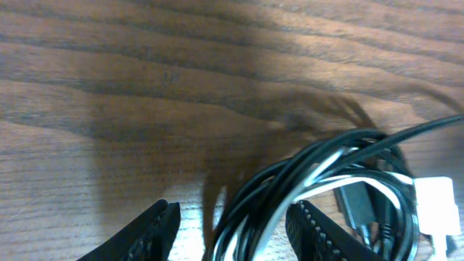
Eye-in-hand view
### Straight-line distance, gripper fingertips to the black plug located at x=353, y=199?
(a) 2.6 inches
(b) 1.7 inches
a

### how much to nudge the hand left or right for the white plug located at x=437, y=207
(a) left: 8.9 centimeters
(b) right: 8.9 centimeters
b

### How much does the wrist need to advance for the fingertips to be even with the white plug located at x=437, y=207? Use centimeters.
0.5 centimeters

